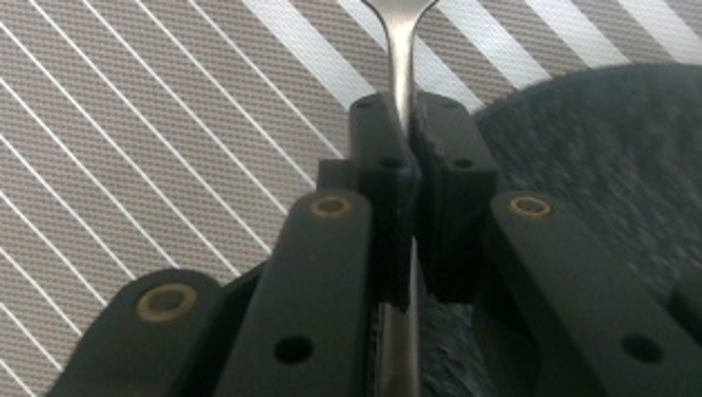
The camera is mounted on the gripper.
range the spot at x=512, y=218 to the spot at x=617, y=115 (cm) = 8.5
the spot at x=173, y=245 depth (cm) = 15.9
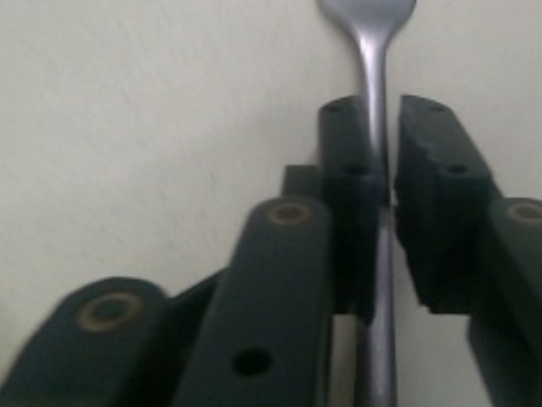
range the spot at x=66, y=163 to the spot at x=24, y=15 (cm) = 3.2
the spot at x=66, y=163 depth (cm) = 11.5
